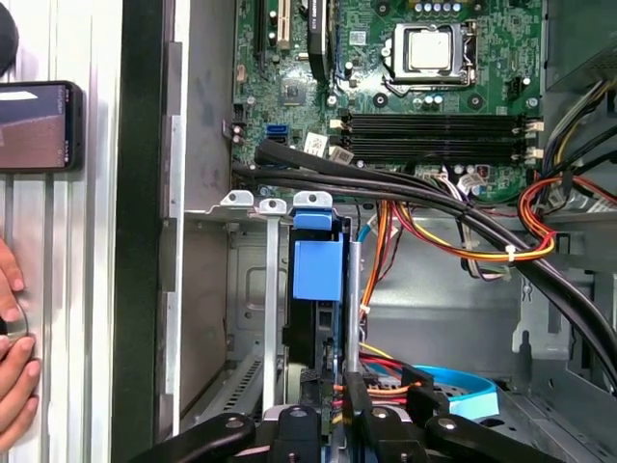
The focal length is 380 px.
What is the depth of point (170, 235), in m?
0.164
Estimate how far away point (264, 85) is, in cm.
31.4
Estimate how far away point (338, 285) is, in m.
0.170
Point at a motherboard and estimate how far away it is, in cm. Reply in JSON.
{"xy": [415, 86], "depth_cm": 30.5}
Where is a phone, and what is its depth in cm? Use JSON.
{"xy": [41, 113], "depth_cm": 33.3}
